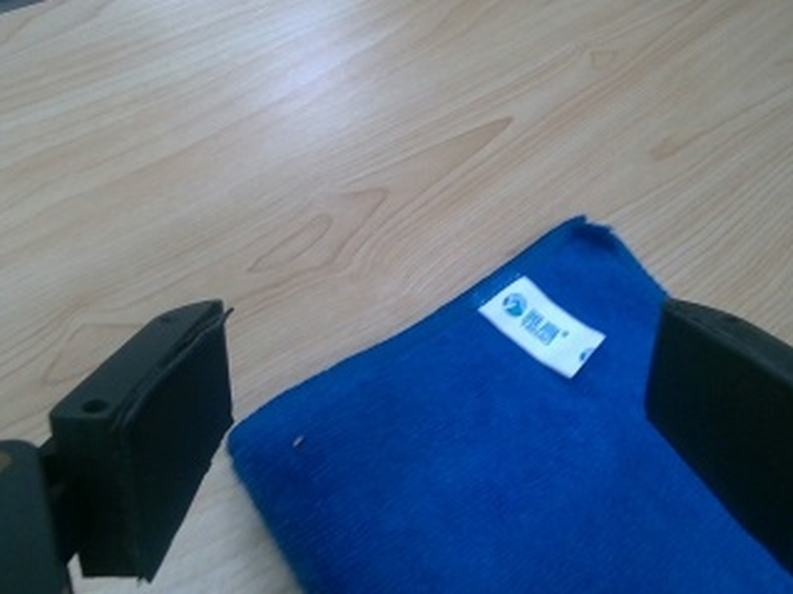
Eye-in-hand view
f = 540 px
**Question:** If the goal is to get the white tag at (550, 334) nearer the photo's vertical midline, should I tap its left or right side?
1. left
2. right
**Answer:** 2

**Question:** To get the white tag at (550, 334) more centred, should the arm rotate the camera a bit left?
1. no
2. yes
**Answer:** 1

